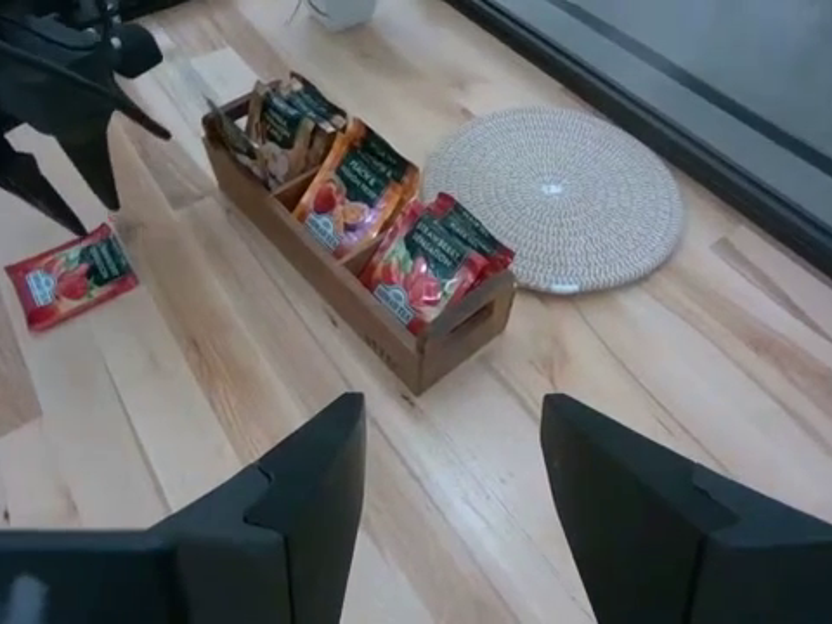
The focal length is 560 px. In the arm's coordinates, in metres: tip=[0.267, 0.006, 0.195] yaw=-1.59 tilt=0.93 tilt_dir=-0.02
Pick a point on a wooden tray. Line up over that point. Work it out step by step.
Wooden tray: at (423, 356)
Spot straight below the gripper: (418, 577)
Error right in the picture ≈ 0.004 m
Error up in the picture ≈ 0.107 m
Picture right, in the arm's axes = (cos(yaw), sin(yaw)) = (cos(-1.59), sin(-1.59)) = (-0.019, -1.000)
Picture up, in the arm's axes = (-sin(yaw), cos(yaw)) = (1.000, -0.019)
Move = error right × picture right + error up × picture up = 0.004 × (-0.019, -1.000) + 0.107 × (1.000, -0.019) = (0.107, -0.006) m
New position = tip + move = (0.267, 0.006) + (0.107, -0.006) = (0.374, 0.000) m
Length of the move = √(0.107² + (-0.006)²) = 0.107 m
Lined up to begin with (within 0.02 m)? 0.107 ≥ 0.02, so no
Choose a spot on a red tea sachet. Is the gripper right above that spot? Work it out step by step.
Red tea sachet: at (80, 274)
Spot straight below the gripper: (418, 577)
Error right in the picture ≈ -0.236 m
Error up in the picture ≈ 0.196 m
Picture right, in the arm's axes = (cos(yaw), sin(yaw)) = (cos(-1.59), sin(-1.59)) = (-0.019, -1.000)
Picture up, in the arm's axes = (-sin(yaw), cos(yaw)) = (1.000, -0.019)
Move = error right × picture right + error up × picture up = -0.236 × (-0.019, -1.000) + 0.196 × (1.000, -0.019) = (0.200, 0.232) m
New position = tip + move = (0.267, 0.006) + (0.200, 0.232) = (0.467, 0.238) m
Length of the move = √(0.200² + 0.232²) = 0.306 m
Lined up (within 0.02 m)? 0.306 ≥ 0.02, so no
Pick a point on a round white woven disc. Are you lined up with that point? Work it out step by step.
Round white woven disc: at (565, 188)
Spot straight below the gripper: (418, 577)
Error right in the picture ≈ 0.119 m
Error up in the picture ≈ 0.274 m
Picture right, in the arm's axes = (cos(yaw), sin(yaw)) = (cos(-1.59), sin(-1.59)) = (-0.019, -1.000)
Picture up, in the arm's axes = (-sin(yaw), cos(yaw)) = (1.000, -0.019)
Move = error right × picture right + error up × picture up = 0.119 × (-0.019, -1.000) + 0.274 × (1.000, -0.019) = (0.272, -0.124) m
New position = tip + move = (0.267, 0.006) + (0.272, -0.124) = (0.539, -0.118) m
Length of the move = √(0.272² + (-0.124)²) = 0.299 m
Lined up (within 0.02 m)? 0.299 ≥ 0.02, so no
